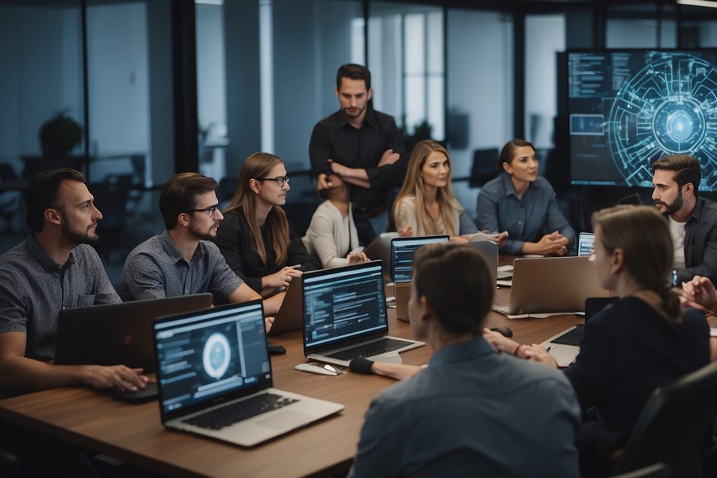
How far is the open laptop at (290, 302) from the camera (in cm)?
376.8
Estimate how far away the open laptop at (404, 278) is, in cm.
436.7
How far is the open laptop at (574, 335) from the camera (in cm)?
354.3
